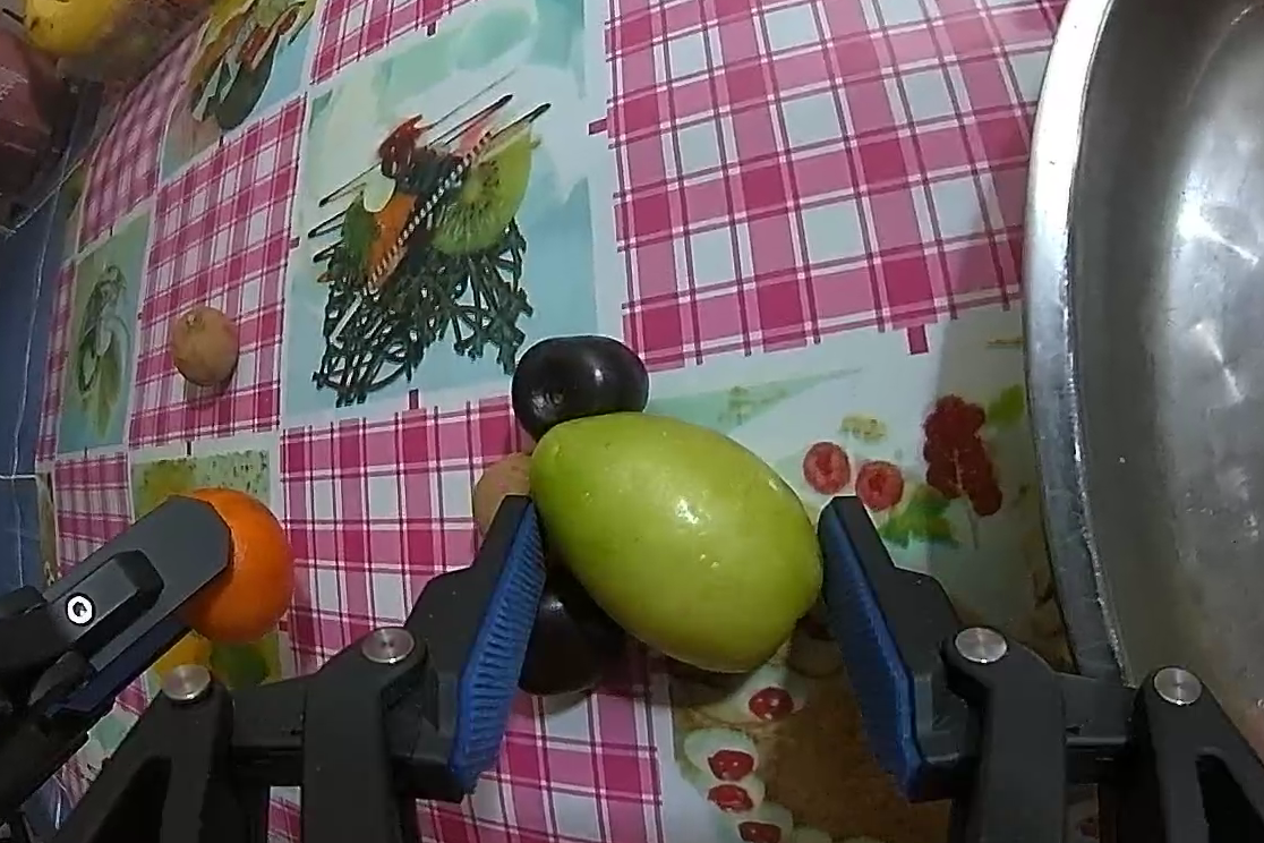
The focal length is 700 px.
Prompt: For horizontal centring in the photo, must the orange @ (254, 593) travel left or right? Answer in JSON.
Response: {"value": "right"}

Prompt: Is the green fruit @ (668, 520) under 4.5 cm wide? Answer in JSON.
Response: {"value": true}

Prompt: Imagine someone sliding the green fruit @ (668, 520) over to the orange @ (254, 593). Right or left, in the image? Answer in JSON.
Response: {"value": "left"}

